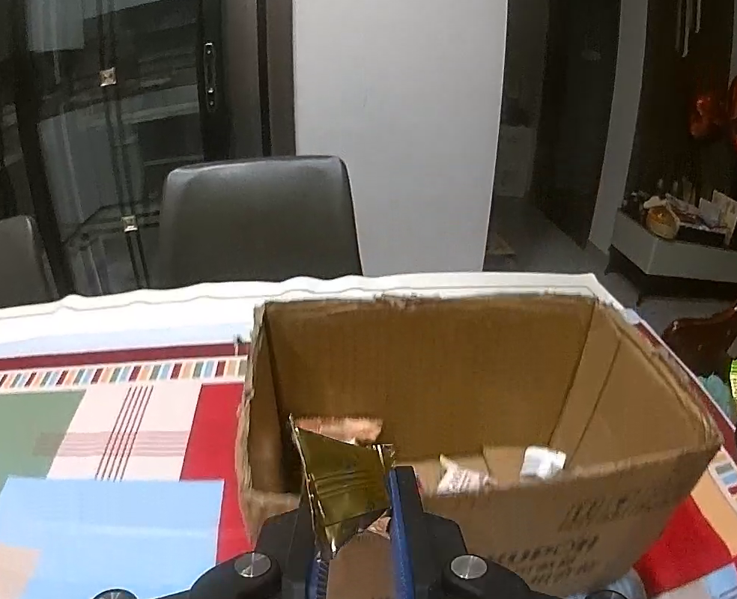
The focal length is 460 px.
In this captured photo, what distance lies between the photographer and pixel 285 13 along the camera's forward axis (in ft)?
3.52

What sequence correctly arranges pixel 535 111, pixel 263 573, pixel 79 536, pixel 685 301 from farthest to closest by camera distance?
1. pixel 535 111
2. pixel 685 301
3. pixel 79 536
4. pixel 263 573

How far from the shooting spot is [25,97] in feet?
3.70

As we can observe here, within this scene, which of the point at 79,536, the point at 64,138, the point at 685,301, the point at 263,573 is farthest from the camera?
the point at 685,301

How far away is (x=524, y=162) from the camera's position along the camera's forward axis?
336.7 cm

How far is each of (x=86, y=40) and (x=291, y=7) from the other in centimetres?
66.9

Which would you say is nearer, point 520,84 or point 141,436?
point 141,436

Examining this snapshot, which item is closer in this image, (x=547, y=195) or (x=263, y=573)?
(x=263, y=573)

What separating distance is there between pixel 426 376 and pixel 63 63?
60.71 inches

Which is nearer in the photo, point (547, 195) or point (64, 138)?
point (64, 138)

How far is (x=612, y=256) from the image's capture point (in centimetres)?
239.6

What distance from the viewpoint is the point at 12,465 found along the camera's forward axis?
32.3 cm

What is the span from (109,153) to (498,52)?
1244 millimetres

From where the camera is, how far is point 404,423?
0.33 meters

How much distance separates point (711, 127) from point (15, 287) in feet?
9.61

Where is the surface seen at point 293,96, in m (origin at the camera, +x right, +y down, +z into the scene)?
(-0.205, -0.577, 1.197)

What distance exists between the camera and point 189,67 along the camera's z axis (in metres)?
1.20

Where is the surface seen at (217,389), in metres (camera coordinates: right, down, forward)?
(-0.150, 0.087, 0.433)

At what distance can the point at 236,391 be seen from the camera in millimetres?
432

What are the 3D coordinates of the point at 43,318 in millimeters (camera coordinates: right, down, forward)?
(-478, 12, 559)

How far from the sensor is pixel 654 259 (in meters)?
1.97

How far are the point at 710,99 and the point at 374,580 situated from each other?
9.012 feet

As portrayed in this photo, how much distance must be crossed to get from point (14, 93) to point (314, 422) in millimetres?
1631
